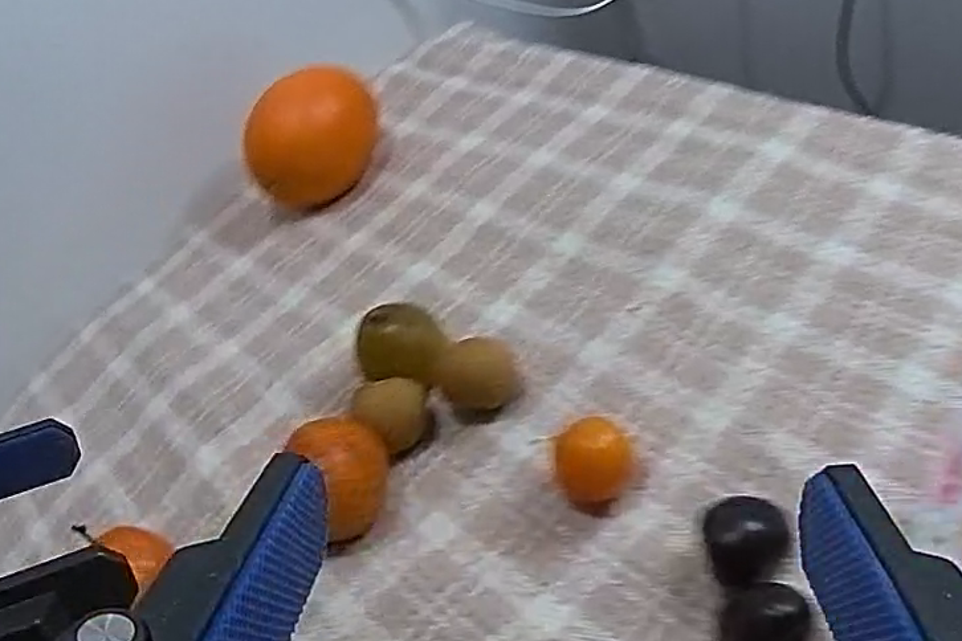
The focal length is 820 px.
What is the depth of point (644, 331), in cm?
27.5
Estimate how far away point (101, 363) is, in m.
0.35
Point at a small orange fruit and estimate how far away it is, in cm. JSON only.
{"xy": [310, 133], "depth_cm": 37.0}
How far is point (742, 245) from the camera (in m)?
0.29
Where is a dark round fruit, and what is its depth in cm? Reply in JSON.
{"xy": [766, 624], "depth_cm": 17.3}
